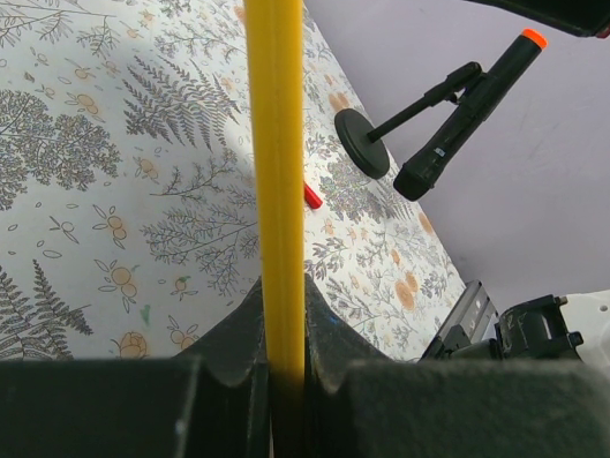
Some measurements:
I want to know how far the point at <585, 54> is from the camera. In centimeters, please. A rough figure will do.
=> roughly 66 cm
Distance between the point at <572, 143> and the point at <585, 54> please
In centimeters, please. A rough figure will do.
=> roughly 13 cm
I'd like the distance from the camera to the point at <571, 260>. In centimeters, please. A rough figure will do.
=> roughly 72 cm
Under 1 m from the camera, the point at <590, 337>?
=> yes
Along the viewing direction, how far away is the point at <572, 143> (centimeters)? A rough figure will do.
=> roughly 69 cm
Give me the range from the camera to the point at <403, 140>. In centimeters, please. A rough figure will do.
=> roughly 80 cm
